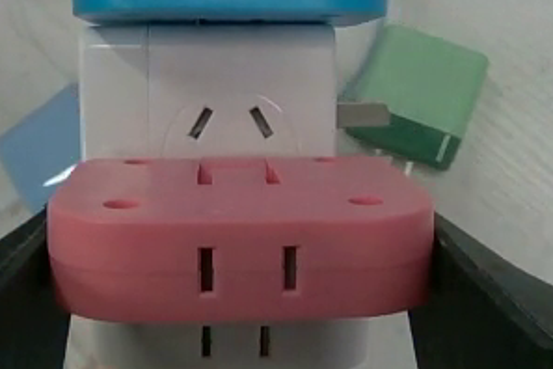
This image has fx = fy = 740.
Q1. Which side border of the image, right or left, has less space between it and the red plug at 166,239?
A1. Left

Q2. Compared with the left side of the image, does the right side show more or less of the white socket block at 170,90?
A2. Less

